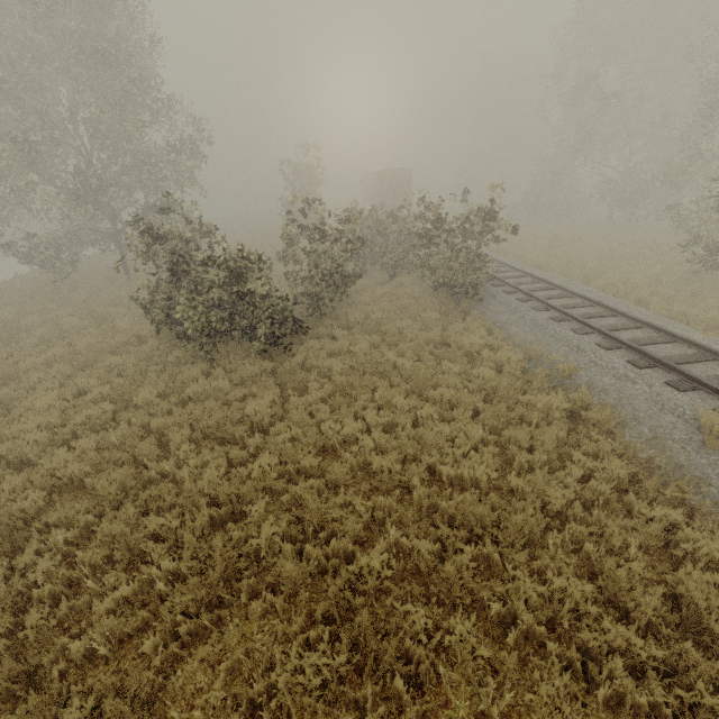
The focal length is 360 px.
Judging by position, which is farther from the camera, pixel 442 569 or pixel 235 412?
pixel 235 412

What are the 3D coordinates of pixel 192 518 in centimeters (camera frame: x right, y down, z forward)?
(-271, 258, 584)

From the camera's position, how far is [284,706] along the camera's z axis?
3648mm

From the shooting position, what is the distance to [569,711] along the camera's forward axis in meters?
3.30

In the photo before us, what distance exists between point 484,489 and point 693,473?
3293mm

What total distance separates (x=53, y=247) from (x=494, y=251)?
24.1m

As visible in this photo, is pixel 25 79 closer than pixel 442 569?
No

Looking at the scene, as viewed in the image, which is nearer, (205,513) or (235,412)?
(205,513)

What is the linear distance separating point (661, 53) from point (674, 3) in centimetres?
234

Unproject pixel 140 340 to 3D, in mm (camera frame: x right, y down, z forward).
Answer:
(-8035, -682, 13219)

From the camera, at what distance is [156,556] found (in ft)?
17.2

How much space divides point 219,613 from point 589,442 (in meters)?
6.49

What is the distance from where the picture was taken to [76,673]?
4.23 metres

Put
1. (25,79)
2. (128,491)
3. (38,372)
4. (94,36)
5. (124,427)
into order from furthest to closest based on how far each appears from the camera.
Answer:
(94,36), (25,79), (38,372), (124,427), (128,491)

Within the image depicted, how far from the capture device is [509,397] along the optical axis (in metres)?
8.12

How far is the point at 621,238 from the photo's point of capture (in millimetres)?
23844

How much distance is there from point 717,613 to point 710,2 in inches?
1373

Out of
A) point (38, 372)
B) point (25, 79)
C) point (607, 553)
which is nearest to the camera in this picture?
point (607, 553)

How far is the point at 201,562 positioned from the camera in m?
4.89

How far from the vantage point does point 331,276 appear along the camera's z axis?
12.7 meters

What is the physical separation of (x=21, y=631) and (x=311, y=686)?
3888 mm
